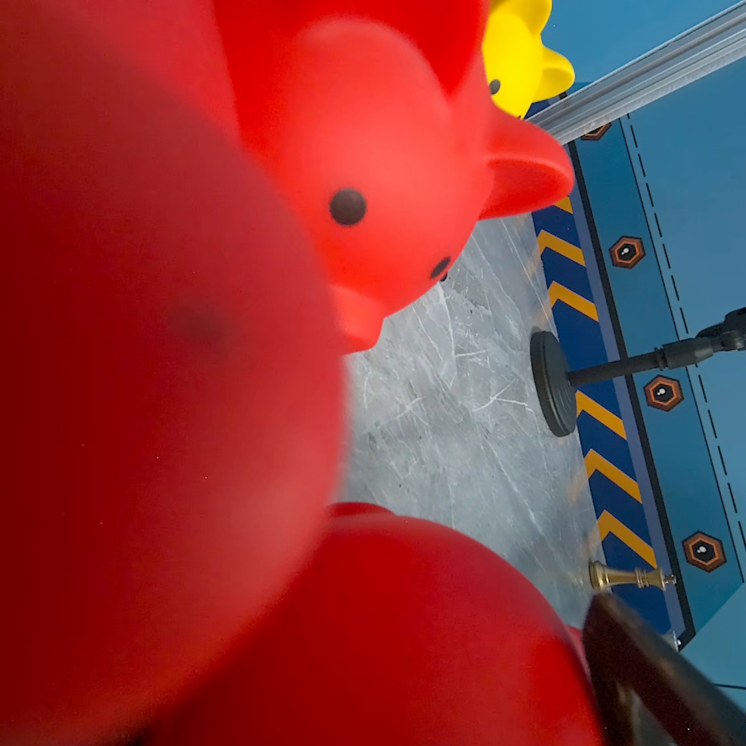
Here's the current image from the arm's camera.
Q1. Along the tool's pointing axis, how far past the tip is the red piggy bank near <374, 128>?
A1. 0.038 m.

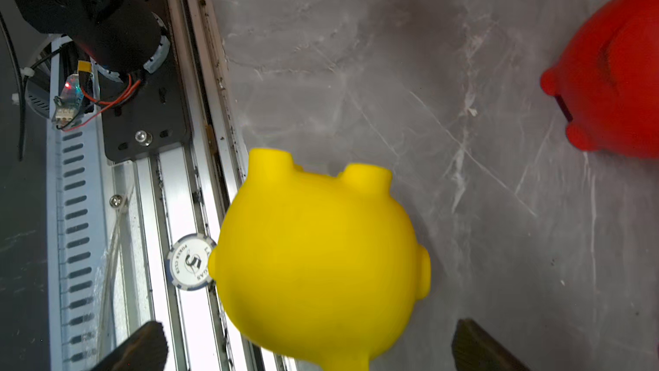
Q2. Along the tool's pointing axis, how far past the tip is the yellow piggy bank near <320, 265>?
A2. 0.033 m.

